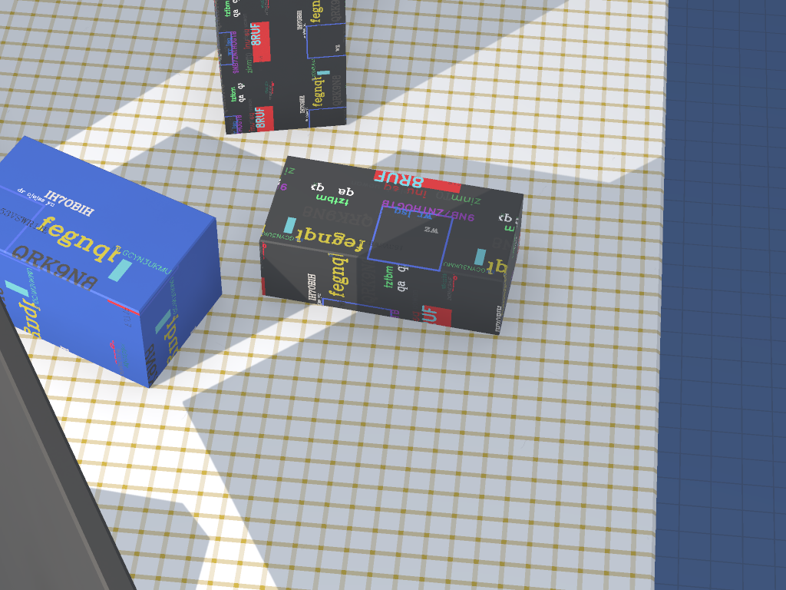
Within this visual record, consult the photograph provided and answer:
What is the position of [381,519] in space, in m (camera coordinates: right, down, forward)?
(-0.006, 0.115, 1.104)

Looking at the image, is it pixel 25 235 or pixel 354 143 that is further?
pixel 354 143

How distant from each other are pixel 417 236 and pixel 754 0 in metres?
1.263

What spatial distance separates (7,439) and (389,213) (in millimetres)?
495

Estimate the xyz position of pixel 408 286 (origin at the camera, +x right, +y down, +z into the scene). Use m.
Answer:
(0.009, -0.004, 1.163)

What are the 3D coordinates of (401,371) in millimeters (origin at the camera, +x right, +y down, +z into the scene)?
(5, 41, 1164)

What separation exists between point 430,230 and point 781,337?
3.093 ft

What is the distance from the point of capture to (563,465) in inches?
44.33

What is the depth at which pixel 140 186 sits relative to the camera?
1.159 m

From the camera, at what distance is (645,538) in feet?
3.603

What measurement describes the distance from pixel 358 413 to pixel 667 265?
99.4cm

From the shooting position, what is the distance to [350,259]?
115.6 cm

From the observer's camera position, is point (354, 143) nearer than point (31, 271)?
No

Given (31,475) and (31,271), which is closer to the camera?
(31,475)

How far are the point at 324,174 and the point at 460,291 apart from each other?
0.105 meters

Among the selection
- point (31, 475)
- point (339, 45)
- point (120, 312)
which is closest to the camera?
point (31, 475)

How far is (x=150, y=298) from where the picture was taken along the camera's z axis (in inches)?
43.71

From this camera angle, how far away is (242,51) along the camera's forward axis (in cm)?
122.2

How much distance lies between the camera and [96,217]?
1.145m

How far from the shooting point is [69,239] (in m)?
1.135

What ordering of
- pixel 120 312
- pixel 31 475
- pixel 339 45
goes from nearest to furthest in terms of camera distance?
pixel 31 475 → pixel 120 312 → pixel 339 45

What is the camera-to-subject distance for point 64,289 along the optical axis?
1125 mm

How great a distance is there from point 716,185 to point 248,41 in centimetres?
102.9
